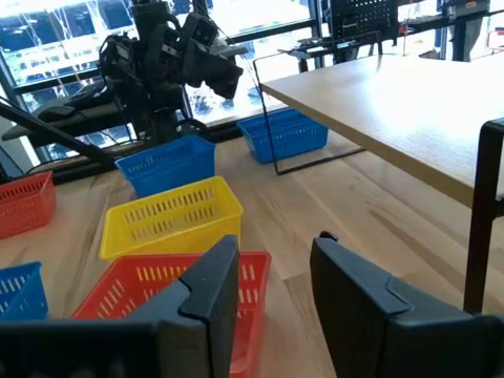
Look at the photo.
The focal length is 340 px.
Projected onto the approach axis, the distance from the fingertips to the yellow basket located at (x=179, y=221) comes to 0.316 metres.
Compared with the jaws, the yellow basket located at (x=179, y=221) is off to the left.
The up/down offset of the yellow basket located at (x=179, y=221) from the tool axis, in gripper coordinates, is 0.144 metres down.
